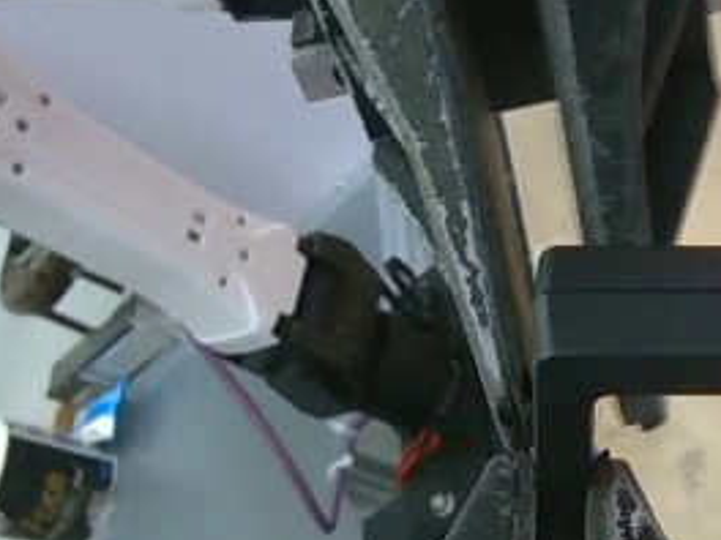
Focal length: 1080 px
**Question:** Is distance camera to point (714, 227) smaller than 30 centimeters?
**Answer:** No

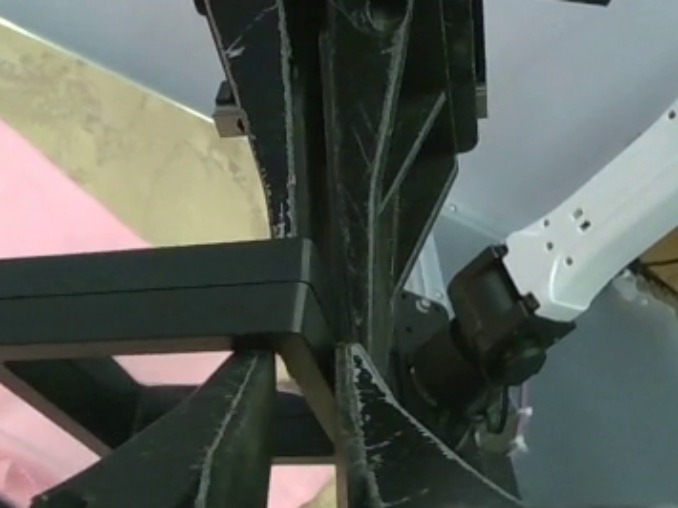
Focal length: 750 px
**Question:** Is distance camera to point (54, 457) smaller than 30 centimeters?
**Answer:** No

